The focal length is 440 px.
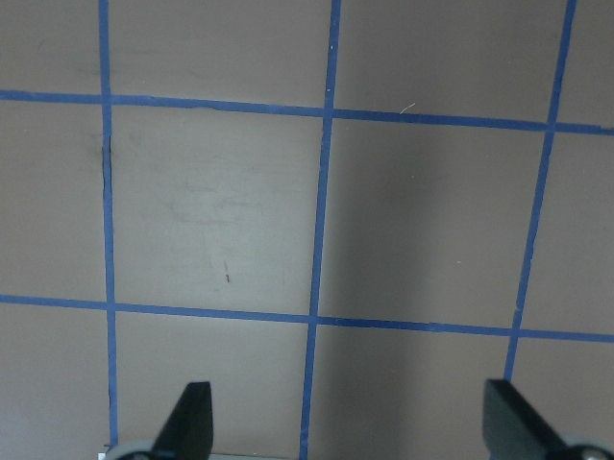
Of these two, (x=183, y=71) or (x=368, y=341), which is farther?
(x=368, y=341)

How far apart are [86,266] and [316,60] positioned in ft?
1.153

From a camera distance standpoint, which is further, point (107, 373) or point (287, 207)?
point (107, 373)

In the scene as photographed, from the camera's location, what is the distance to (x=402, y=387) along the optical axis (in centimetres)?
54.3

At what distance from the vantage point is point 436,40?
462 mm

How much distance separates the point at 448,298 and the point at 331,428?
21.9 centimetres

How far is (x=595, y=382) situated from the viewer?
21.10 inches

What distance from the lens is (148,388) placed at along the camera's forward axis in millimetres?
552

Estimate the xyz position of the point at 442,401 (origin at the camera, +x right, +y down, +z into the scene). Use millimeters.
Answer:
(167, 212, 546)

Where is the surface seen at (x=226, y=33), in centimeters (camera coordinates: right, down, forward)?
(-8.5, -20.7, 46.6)

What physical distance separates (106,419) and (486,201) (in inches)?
20.97

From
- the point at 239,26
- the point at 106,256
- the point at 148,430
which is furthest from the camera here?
the point at 148,430

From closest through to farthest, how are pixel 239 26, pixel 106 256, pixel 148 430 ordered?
pixel 239 26
pixel 106 256
pixel 148 430

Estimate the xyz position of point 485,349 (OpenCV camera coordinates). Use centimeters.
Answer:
(21.4, 14.3, 53.1)

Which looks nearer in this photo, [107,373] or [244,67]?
[244,67]

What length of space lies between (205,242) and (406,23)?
323mm

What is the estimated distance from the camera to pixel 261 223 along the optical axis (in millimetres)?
507

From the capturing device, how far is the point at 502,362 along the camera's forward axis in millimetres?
534

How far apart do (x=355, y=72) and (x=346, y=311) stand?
0.884 feet

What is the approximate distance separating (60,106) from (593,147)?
1.913 feet

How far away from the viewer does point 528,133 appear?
47.9 centimetres

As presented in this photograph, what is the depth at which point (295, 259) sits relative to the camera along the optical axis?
0.514 m

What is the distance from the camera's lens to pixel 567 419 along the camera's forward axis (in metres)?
0.547
